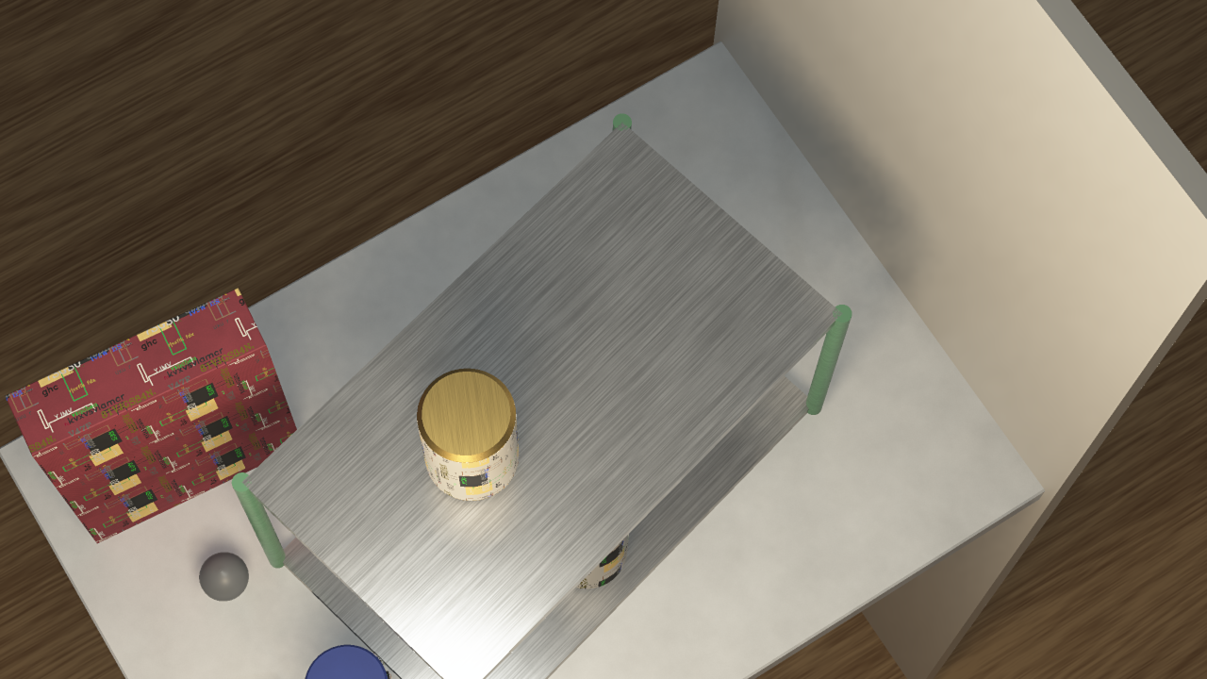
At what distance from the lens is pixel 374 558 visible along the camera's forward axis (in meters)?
1.786

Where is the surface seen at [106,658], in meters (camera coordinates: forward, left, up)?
(2.866, 0.619, -0.397)

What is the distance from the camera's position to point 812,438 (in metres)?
2.075

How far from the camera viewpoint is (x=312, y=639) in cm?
200.5

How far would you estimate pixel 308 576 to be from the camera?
2012mm

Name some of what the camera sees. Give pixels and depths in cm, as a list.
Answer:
- can [469, 434]: 170.6 cm
- ball [223, 576]: 198.0 cm

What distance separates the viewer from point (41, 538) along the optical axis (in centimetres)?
291.8

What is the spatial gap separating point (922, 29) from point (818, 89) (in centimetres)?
28.2

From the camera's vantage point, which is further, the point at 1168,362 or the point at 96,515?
the point at 1168,362

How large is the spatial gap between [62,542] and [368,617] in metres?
0.282

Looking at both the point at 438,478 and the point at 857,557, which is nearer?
the point at 438,478

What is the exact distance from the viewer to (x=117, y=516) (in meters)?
1.995

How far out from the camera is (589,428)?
182.5cm

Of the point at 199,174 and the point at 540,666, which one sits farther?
the point at 199,174

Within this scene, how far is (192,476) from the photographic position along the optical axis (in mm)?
1999

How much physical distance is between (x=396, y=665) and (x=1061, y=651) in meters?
1.178

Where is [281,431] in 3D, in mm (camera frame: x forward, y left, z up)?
(2007, 281, -80)

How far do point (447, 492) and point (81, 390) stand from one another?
0.298 m
